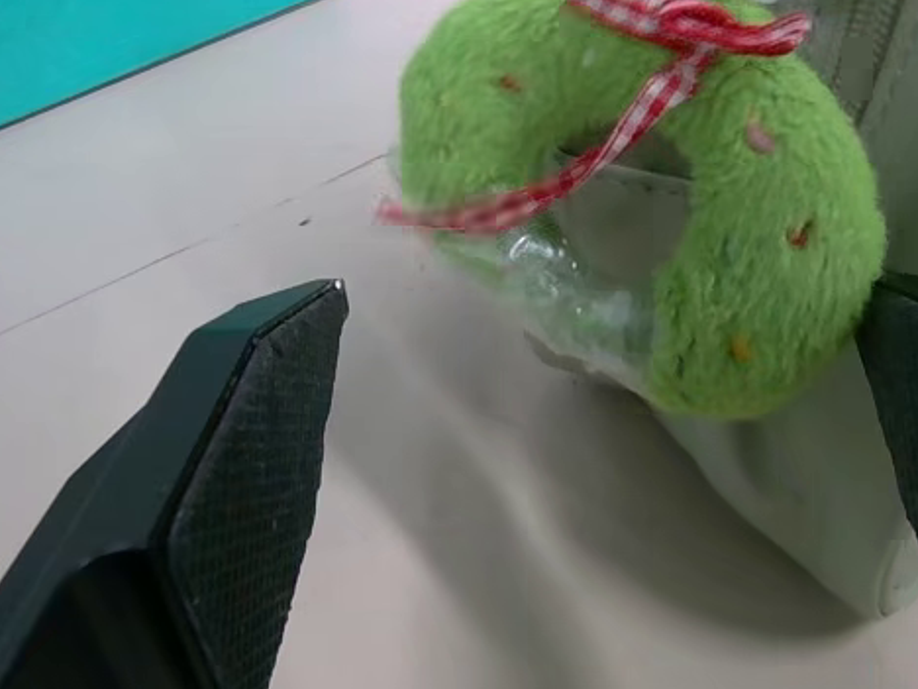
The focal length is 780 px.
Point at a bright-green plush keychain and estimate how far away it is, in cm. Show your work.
Pixel: (542, 61)
Opposite edges: (446, 16), (864, 305)
Size in the image = sqrt((864 - 446)^2 + (305 - 16)^2) = 508 px
True size ≈ 7.0 cm
Depth = focal length * true size / size in the image = 780 * 7.0 / 508 = 10.7 cm
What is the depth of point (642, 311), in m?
0.10
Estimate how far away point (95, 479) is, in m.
0.06
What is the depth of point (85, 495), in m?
0.06
